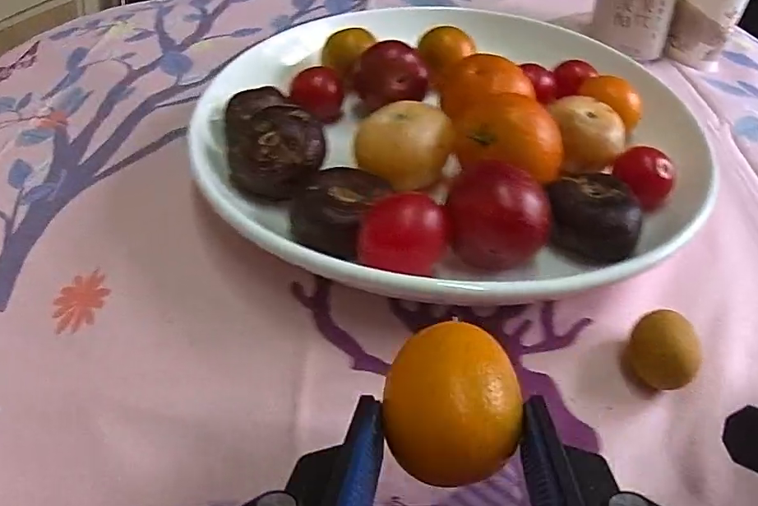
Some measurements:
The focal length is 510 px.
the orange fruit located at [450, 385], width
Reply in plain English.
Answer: The orange fruit located at [450, 385] has a width of 31 mm.
